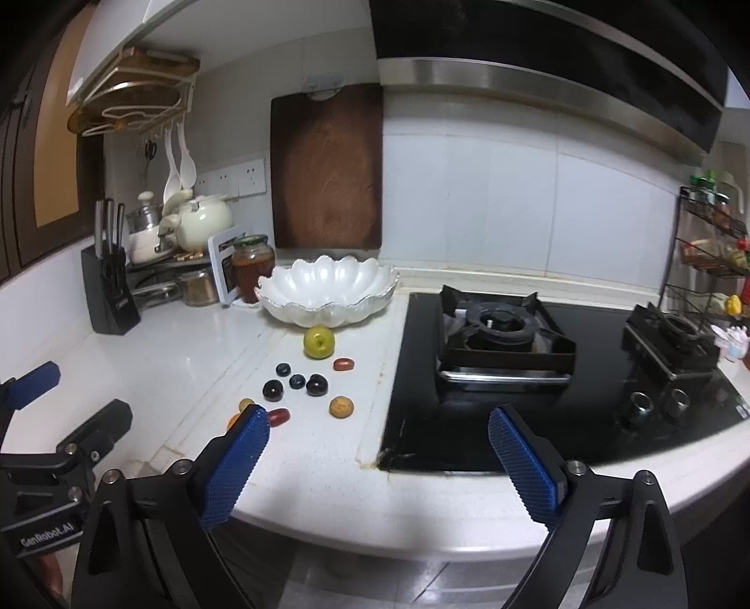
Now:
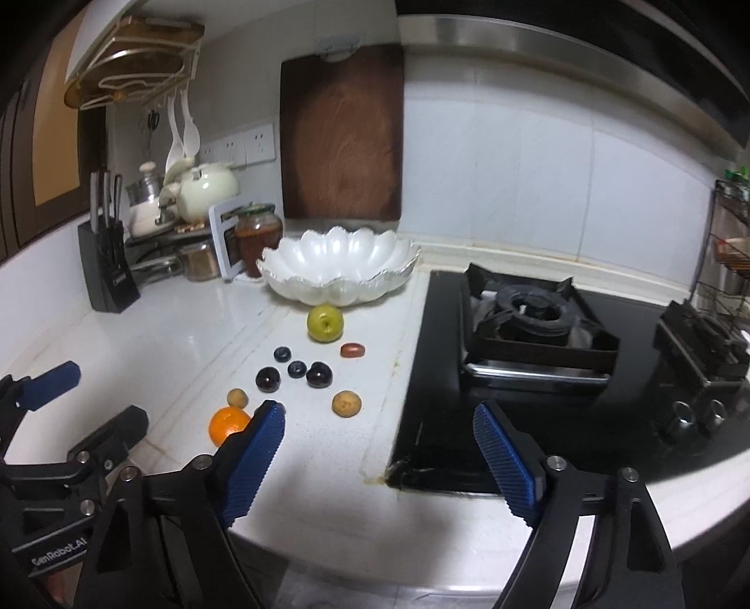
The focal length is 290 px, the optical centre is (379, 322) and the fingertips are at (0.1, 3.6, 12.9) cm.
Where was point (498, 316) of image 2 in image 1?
[465, 330]
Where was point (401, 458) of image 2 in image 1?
[389, 446]
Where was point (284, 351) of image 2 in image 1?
[284, 366]
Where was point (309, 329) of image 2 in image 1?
[305, 347]
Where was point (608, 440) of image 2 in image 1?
[571, 429]
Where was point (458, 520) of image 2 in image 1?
[440, 495]
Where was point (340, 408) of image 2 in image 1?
[336, 409]
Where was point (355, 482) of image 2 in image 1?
[352, 468]
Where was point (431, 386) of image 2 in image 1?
[411, 391]
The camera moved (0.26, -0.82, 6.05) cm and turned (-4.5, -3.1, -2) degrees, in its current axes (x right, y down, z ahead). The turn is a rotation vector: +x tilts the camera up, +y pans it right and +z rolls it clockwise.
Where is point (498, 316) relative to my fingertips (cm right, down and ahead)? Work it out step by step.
Same point in image 1: (465, 330)
Lens distortion: too large to triangulate
Depth by eye ≈ 30.4 cm
Right of the camera ≈ 13.2 cm
Down from the camera ≈ -0.6 cm
From the fingertips = (right, down, depth) - fingertips = (13.2, -0.6, 30.4) - (0.1, 3.6, 12.9) = (13.1, -4.2, 17.5) cm
Between the fingers? no
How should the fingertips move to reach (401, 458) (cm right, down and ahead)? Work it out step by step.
Same point in image 1: (389, 446)
Lens distortion: small
Without the rotation = (389, 446) rotated by (4.5, 3.1, 2) degrees = (400, 421)
Parallax in y = 421 - 458 = -37 px
Pixels from centre = 421 - 322 = 99 px
Depth = (focal length × move down - pixels from centre × move ahead) / parallax = (290 × (-0.82) - 99 × 6.05) / (-37) = (-237.8 - 598.95) / (-37) = -836.75 / (-37) = 22.6 cm
Right of the camera ≈ 1.9 cm
Down from the camera ≈ 11.6 cm
From the fingertips = (right, down, depth) - fingertips = (1.9, 11.6, 22.6) - (0.1, 3.6, 12.9) = (1.8, 8.0, 9.7) cm
Between the fingers? no
